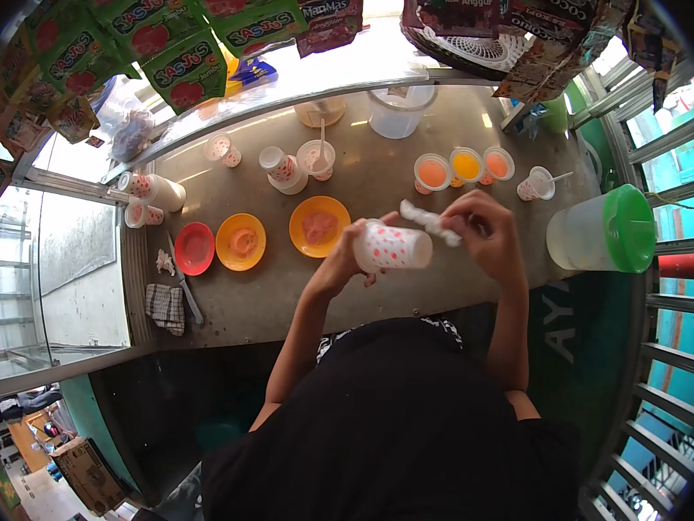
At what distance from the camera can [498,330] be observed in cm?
32.1

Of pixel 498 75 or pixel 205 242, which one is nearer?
pixel 498 75

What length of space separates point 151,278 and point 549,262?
3.293ft

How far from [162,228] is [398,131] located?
0.63 meters

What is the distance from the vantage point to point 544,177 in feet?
1.46

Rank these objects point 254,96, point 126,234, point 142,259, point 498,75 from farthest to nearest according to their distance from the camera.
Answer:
point 142,259
point 126,234
point 254,96
point 498,75

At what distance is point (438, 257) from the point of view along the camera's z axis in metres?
0.52

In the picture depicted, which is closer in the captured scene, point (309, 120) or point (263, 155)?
point (263, 155)

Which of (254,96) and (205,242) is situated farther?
(205,242)

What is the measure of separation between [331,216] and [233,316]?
0.31m

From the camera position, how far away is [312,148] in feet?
1.60

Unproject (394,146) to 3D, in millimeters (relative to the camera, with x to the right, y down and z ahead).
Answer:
(105, -248, 541)

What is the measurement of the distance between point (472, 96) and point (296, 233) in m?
0.56

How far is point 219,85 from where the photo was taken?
187mm

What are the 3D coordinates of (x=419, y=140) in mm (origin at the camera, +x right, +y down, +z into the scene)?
(163, -269, 538)

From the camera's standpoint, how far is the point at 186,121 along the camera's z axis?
39.0 centimetres

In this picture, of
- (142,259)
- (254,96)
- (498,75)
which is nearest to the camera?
(498,75)

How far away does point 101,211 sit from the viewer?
1.625 feet

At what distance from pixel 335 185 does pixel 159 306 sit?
1.670 feet

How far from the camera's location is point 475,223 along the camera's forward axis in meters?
0.32

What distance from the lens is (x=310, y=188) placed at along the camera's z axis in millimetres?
552

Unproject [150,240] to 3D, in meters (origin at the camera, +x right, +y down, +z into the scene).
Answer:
(-0.531, -0.059, 0.580)

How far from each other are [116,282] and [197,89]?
55.6 cm
